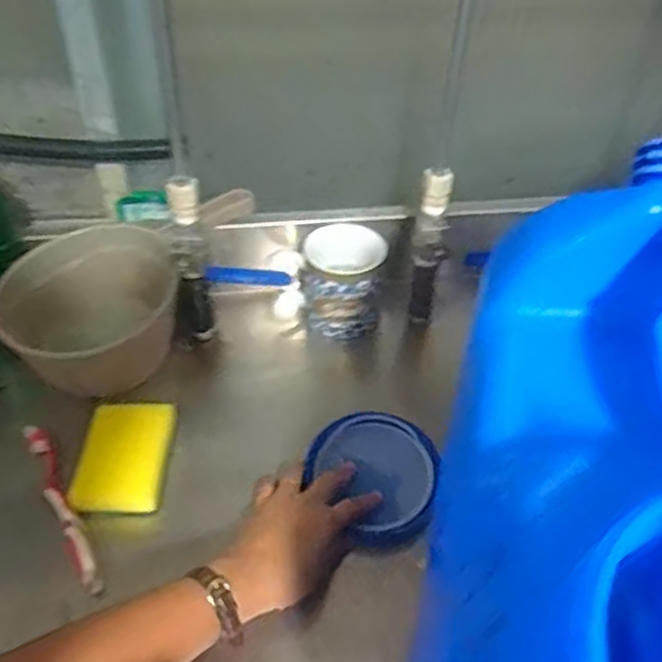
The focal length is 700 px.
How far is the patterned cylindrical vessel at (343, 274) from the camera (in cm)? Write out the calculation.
Edge pixels: (343, 222), (343, 340)
Actual span ≈ 13.2 cm
Span in pixels = 340 - 222 = 118 px
Depth = focal length × actual span / span in pixels = 700 × 13.2 / 118 = 78.3 cm
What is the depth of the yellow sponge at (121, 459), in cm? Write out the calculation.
Edge pixels: (121, 403), (121, 515)
Actual span ≈ 10.3 cm
Span in pixels = 515 - 403 = 112 px
Depth = focal length × actual span / span in pixels = 700 × 10.3 / 112 = 64.4 cm
